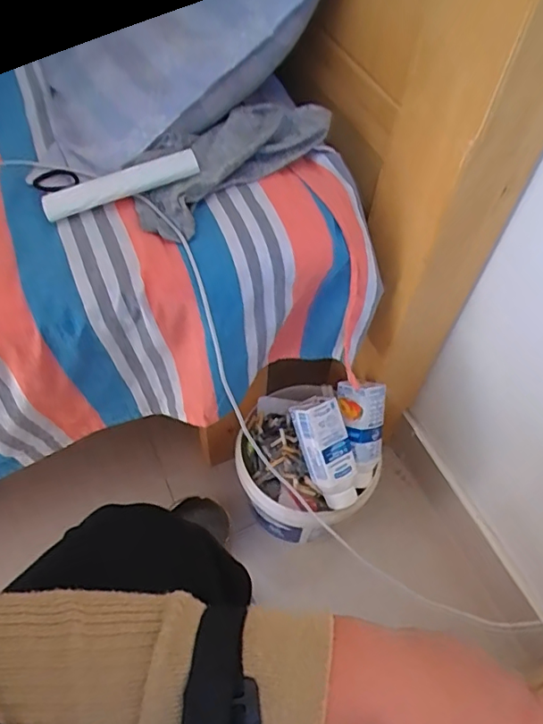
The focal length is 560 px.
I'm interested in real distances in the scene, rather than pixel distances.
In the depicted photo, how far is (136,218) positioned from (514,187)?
35.0cm

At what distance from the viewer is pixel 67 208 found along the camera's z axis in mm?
545

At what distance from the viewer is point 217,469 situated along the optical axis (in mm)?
914

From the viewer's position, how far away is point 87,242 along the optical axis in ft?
1.825

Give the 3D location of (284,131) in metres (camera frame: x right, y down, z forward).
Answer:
(0.013, -0.234, 0.568)

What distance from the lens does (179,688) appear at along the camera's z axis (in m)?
0.261

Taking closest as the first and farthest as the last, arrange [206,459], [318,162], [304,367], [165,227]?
1. [165,227]
2. [318,162]
3. [304,367]
4. [206,459]

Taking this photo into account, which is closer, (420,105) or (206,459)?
(420,105)

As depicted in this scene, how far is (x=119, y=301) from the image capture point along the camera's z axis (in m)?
0.486

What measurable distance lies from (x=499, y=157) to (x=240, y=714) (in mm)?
440

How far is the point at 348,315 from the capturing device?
596mm

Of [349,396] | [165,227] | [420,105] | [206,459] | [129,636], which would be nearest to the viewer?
[129,636]

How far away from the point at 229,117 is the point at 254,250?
0.155 meters

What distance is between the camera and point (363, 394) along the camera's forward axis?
68.7 centimetres

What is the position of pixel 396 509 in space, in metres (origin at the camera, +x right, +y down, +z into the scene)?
(0.199, 0.235, 0.890)

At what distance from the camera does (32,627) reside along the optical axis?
0.904 feet

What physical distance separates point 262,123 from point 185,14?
5.01 inches

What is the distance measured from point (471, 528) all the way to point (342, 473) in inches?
9.42

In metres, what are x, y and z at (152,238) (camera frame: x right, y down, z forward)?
(-0.110, -0.114, 0.514)

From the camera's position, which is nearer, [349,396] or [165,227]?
[165,227]

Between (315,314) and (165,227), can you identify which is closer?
(165,227)

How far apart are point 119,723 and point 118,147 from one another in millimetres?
515

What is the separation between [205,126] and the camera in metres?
0.568
